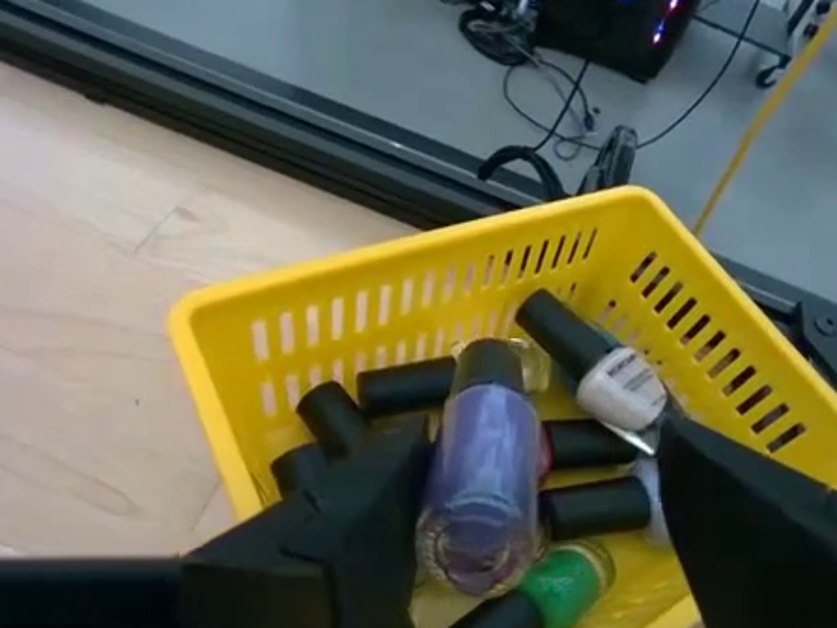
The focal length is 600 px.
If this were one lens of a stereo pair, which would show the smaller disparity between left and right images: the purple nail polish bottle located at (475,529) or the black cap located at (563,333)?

The black cap.

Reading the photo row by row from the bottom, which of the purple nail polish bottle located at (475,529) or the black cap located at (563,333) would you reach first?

The purple nail polish bottle.

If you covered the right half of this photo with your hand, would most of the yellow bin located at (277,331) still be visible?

Yes.

